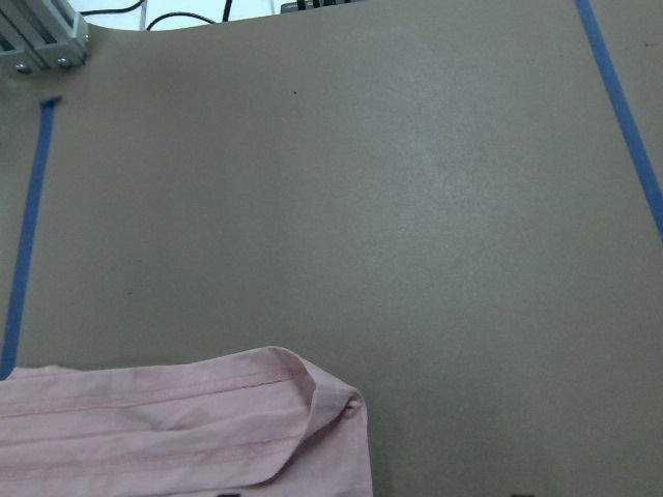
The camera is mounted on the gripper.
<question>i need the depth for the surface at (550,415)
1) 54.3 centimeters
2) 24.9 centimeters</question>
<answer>2)</answer>
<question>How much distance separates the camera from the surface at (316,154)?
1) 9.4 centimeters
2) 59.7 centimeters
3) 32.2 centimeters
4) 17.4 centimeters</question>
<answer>3)</answer>
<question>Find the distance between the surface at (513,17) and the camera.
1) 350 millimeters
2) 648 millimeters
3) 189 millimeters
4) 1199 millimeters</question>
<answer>1)</answer>
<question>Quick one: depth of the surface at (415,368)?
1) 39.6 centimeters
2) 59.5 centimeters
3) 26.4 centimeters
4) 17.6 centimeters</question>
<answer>3)</answer>
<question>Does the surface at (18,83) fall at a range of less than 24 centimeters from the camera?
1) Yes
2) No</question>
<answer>2)</answer>
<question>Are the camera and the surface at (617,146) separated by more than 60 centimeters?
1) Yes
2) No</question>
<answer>2)</answer>
